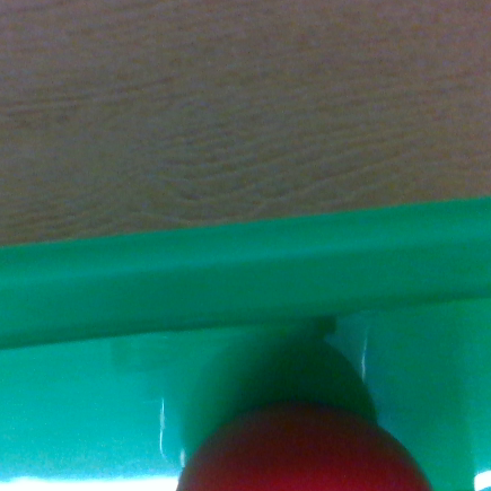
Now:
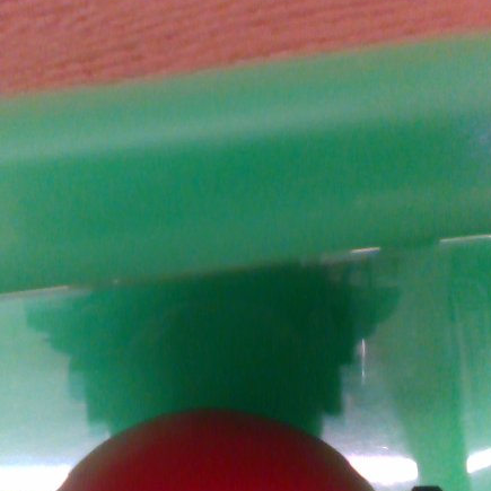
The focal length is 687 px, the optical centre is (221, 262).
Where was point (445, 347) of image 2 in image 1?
[463, 367]
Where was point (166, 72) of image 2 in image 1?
[251, 146]
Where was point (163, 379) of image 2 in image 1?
[237, 385]
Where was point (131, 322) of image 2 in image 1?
[215, 338]
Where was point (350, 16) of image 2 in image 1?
[395, 108]
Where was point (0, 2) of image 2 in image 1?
[127, 90]
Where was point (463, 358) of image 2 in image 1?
[477, 376]
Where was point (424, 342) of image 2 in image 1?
[447, 363]
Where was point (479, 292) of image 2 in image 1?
out of view
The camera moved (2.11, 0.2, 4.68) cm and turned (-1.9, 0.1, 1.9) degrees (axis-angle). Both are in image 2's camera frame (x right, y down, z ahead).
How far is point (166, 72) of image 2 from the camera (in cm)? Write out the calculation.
Match in image 1: (251, 146)
Lens distortion: small
With the camera's turn undone = (251, 146) rotated by (1.9, -0.1, -1.9) degrees = (246, 122)
Disparity in x = 246 − 166 = 80 px
Pixels from centre = 246 − 221 = 25 px
Depth = (focal length × move right − pixels from centre × move ahead) ÷ disparity = (687 × 2.11 − 25 × 4.68) ÷ 80 = (1449.57 − 117) ÷ 80 = 1332.57 ÷ 80 = 16.7 cm
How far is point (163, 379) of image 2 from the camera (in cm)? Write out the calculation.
Match in image 1: (237, 385)
Lens distortion: small
With the camera's turn undone = (237, 385) rotated by (1.9, -0.1, -1.9) degrees = (239, 361)
Disparity in x = 239 − 163 = 76 px
Pixels from centre = 239 − 221 = 18 px
Depth = (focal length × move right − pixels from centre × move ahead) ÷ disparity = (687 × 2.11 − 18 × 4.68) ÷ 76 = (1449.57 − 84.24) ÷ 76 = 1365.33 ÷ 76 = 18.0 cm
